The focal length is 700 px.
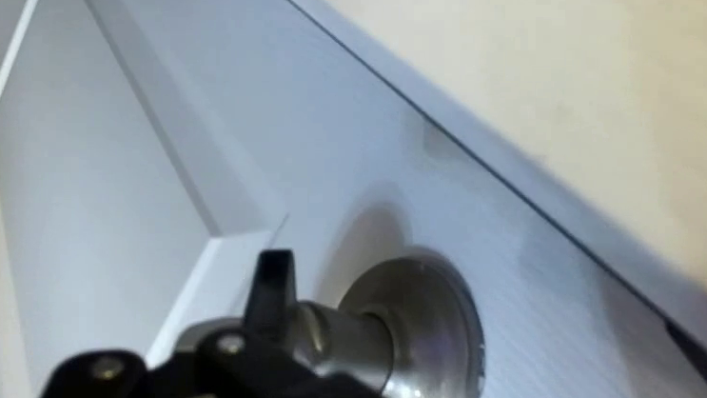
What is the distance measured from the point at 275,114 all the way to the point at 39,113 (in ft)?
1.35

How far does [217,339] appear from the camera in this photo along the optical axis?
114 millimetres

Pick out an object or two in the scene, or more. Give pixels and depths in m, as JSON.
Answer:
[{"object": "silver handle", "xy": [433, 335], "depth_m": 0.208}]

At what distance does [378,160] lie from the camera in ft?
0.85

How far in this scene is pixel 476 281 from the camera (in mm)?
211

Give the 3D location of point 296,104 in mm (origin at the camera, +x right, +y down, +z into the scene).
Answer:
(-25, -42, 312)

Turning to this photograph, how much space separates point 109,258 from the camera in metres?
0.44

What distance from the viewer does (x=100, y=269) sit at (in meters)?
0.45

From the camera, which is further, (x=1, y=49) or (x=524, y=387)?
(x=1, y=49)

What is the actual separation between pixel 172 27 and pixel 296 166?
0.20m

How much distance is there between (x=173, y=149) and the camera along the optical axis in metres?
0.41

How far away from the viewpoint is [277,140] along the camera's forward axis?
31.8 cm

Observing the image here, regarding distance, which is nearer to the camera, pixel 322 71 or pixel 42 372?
pixel 322 71

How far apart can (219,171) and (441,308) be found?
181mm

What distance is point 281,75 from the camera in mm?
328

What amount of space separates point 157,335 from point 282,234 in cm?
11.0

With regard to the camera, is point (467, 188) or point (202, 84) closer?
point (467, 188)

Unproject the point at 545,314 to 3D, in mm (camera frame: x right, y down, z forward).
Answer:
(53, 32, 190)
